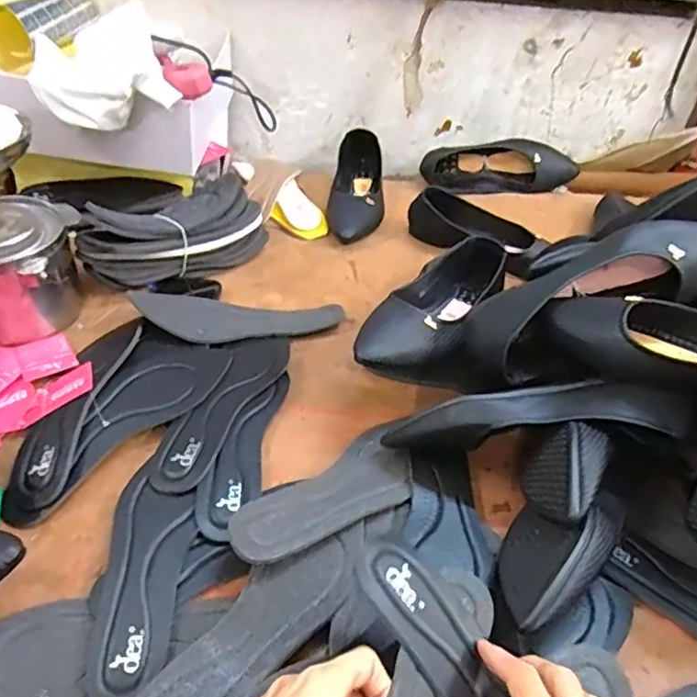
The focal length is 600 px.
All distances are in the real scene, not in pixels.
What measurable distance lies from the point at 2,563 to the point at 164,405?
204 millimetres

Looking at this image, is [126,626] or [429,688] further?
[126,626]

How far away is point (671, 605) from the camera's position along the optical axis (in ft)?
1.580

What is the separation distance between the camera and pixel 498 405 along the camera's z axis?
50.9 centimetres

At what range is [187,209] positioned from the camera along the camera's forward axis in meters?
0.802

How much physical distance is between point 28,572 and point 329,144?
2.679ft

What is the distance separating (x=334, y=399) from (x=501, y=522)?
0.711ft

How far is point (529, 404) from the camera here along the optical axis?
50.9cm

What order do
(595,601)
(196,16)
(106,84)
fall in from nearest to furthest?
(595,601) < (106,84) < (196,16)

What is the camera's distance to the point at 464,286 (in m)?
0.714

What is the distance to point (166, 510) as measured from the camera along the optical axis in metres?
0.520

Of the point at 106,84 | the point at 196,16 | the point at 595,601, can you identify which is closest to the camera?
the point at 595,601

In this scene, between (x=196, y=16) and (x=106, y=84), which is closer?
(x=106, y=84)

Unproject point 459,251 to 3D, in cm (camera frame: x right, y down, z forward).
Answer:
(12.9, -11.2, 69.3)

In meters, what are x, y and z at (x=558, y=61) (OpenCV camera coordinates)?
(0.326, -0.443, 0.929)

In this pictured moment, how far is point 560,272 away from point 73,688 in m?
0.510

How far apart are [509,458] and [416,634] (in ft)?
0.821

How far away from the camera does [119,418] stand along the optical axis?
57.9 centimetres

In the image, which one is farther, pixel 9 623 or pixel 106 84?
pixel 106 84

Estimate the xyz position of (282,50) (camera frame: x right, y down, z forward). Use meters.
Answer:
(-0.102, -0.462, 0.940)

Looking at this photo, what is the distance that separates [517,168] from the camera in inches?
39.88

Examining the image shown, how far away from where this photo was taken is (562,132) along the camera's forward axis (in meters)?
1.001

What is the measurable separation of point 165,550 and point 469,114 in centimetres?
82.5
